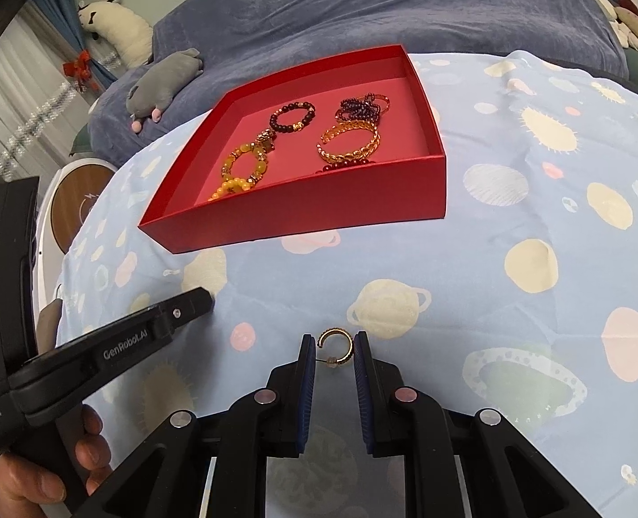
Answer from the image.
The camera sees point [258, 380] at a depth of 14.8 centimetres.
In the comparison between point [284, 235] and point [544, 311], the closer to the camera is point [544, 311].
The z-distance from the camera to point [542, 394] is 8.9 centimetres.
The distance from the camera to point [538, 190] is 14.3 centimetres.
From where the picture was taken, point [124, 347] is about 8.7 centimetres away.
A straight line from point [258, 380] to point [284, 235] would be 10.1 centimetres long.
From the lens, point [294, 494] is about 10.5 centimetres away.
